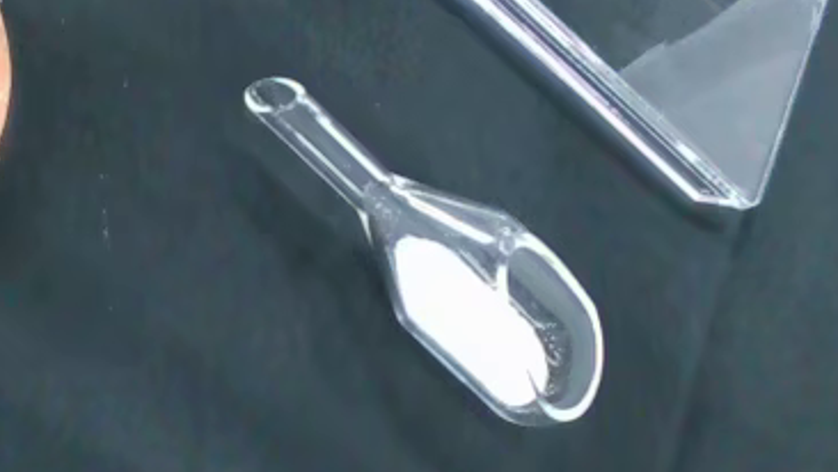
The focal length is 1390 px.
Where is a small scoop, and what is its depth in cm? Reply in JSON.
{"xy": [486, 296], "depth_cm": 32.6}
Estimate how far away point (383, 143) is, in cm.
33.6
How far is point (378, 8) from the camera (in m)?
0.346
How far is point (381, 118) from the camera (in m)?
0.338
